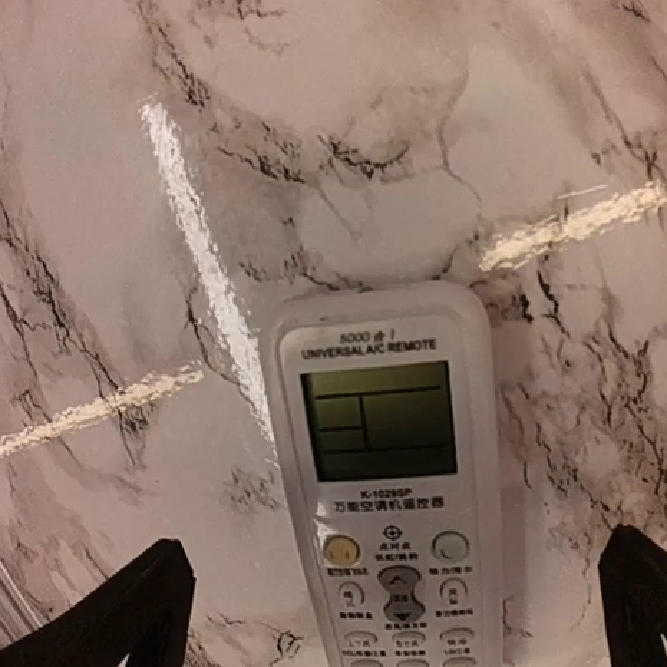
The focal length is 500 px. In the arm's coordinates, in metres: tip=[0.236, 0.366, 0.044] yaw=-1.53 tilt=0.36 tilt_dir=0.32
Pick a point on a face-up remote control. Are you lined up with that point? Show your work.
Face-up remote control: at (380, 379)
Spot straight below the gripper: (405, 521)
Offset right in the image ≈ -0.006 m
Offset up in the image ≈ 0.036 m
Image right, in the arm's axes = (cos(yaw), sin(yaw)) = (cos(-1.53), sin(-1.53)) = (0.041, -0.999)
Image up, in the arm's axes = (-sin(yaw), cos(yaw)) = (0.999, 0.041)
Move = offset right × image right + offset up × image up = -0.006 × (0.041, -0.999) + 0.036 × (0.999, 0.041) = (0.036, 0.007) m
New position = tip + move = (0.236, 0.366) + (0.036, 0.007) = (0.272, 0.373) m
Distance to move = √(0.036² + 0.007²) = 0.037 m
Lined up (within 0.02 m)? 0.037 ≥ 0.02, so no
